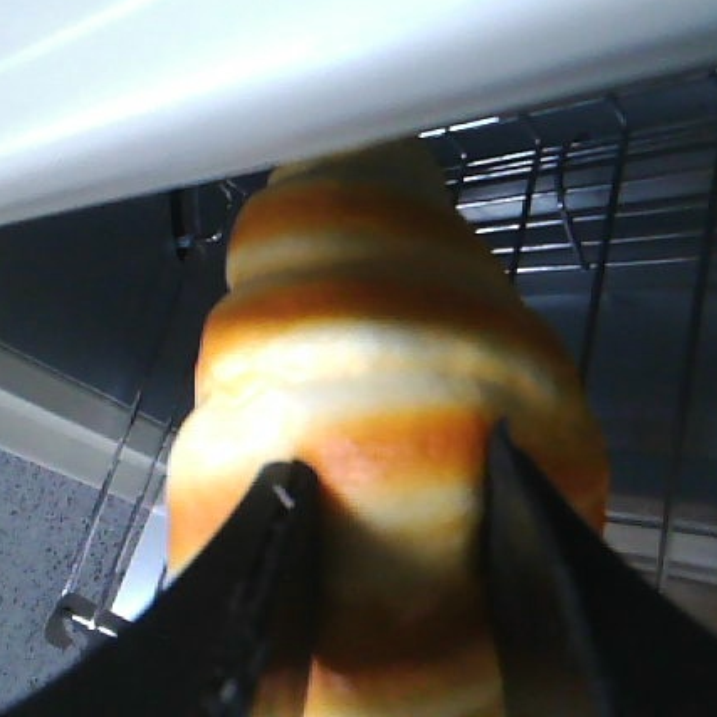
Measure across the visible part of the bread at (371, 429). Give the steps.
Actual span ≈ 6.1 cm
Endpoints: (182, 429), (596, 429)
Apparent span = 596 − 182 = 414 px
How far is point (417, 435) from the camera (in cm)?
10.0
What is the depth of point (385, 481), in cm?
9.8
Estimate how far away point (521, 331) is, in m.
0.116
